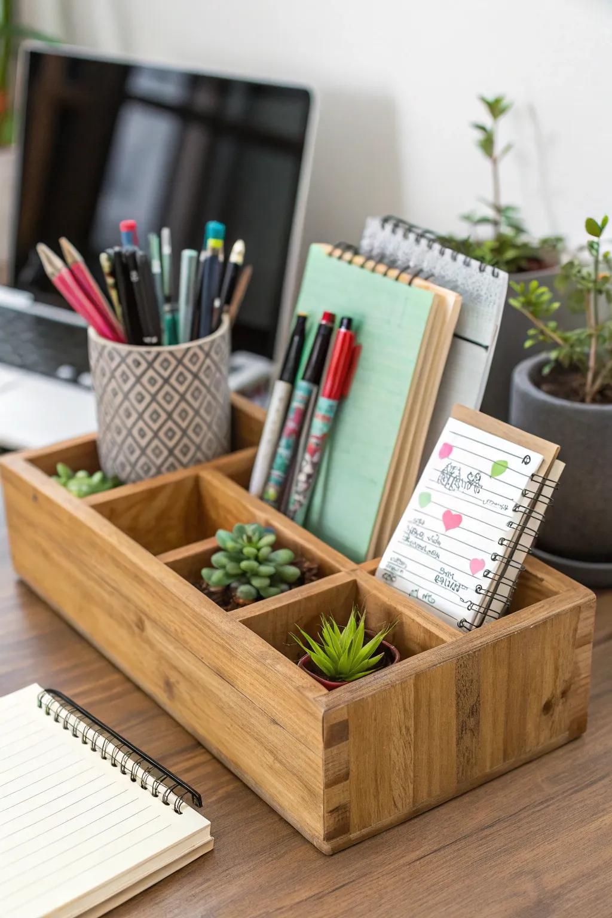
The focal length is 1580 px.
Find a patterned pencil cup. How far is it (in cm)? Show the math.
Pixel: (161, 403)
Endpoints: (98, 450), (229, 354)
Span in pixels = sqrt((229 - 98)^2 + (450 - 354)^2) = 162 px
Physical span ≈ 10.5 cm
Depth = focal length * physical span / span in pixels = 1580 * 10.5 / 162 = 102.4 cm
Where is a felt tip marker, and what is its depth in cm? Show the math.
Pixel: (278, 409)
Endpoints: (254, 493), (303, 315)
Span in pixels = sqrt((303 - 254)^2 + (493 - 315)^2) = 185 px
Physical span ≈ 11.8 cm
Depth = focal length * physical span / span in pixels = 1580 * 11.8 / 185 = 100.8 cm
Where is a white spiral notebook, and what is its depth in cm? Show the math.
Pixel: (471, 314)
Endpoints: (413, 224), (479, 406)
Span in pixels = sqrt((479 - 413)^2 + (406 - 224)^2) = 194 px
Physical span ≈ 11.6 cm
Depth = focal length * physical span / span in pixels = 1580 * 11.6 / 194 = 94.5 cm
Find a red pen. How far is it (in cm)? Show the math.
Pixel: (325, 417)
Endpoints: (294, 518), (351, 320)
Span in pixels = sqrt((351 - 294)^2 + (518 - 320)^2) = 206 px
Physical span ≈ 12.8 cm
Depth = focal length * physical span / span in pixels = 1580 * 12.8 / 206 = 98.2 cm
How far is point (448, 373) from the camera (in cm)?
95.6
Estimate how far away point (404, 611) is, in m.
0.870
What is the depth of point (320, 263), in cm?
100.8
